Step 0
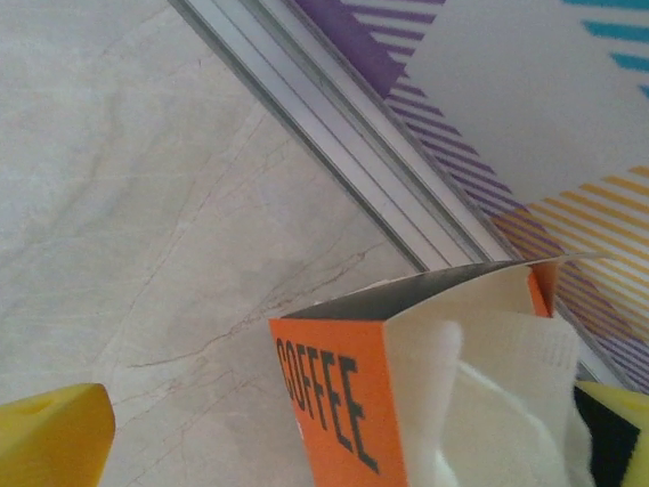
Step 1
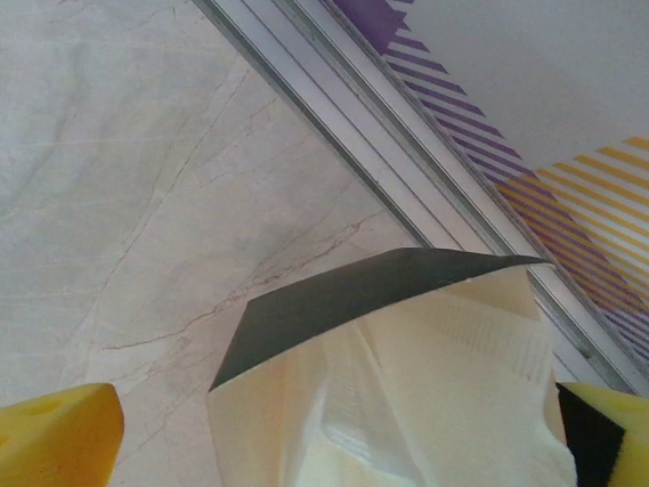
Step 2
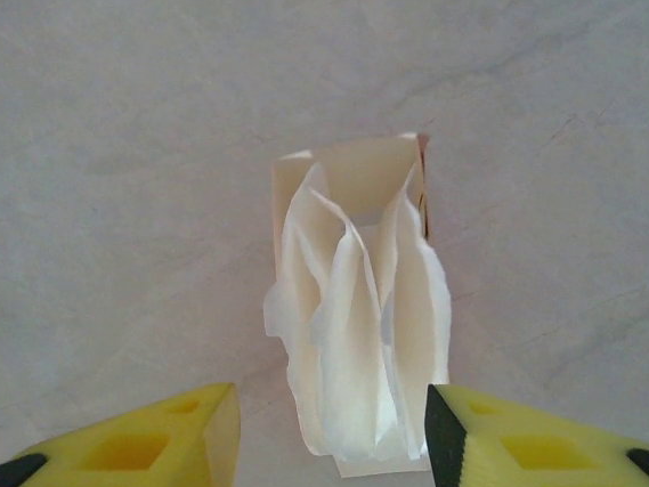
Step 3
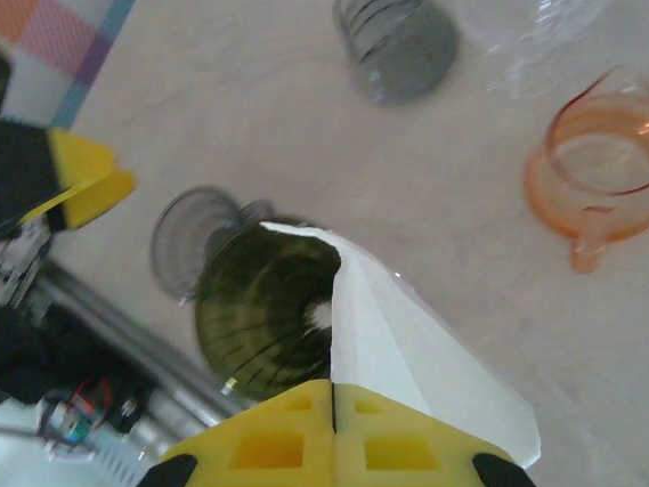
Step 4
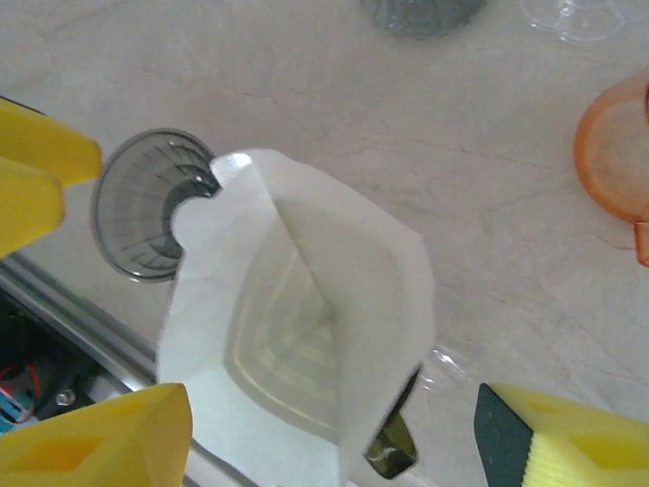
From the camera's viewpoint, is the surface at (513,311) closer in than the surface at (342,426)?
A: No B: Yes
A
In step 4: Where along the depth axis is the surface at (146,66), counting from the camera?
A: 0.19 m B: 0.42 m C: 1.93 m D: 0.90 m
B
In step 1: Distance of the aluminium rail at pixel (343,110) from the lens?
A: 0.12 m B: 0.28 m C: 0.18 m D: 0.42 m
C
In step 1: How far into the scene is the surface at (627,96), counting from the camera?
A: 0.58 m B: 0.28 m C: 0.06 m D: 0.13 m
D
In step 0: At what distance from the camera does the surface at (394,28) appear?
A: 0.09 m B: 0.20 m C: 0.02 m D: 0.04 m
B
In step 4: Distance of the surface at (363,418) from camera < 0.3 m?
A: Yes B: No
A
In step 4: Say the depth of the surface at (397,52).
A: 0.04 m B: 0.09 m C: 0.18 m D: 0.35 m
D
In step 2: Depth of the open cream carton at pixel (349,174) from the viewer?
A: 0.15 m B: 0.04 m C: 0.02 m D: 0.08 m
A
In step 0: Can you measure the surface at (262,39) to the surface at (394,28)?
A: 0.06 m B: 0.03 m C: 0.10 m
A
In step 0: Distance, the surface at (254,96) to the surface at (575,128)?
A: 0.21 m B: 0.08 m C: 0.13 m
C
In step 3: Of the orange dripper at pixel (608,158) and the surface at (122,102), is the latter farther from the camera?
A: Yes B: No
A
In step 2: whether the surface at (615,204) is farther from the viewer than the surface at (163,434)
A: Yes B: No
A
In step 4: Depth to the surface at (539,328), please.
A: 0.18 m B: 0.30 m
B
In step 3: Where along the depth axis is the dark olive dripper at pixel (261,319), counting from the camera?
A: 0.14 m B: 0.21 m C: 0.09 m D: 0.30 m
D
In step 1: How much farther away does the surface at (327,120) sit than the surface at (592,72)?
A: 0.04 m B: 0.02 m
A
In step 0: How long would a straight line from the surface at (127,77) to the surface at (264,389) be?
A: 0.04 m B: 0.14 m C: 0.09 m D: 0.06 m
B
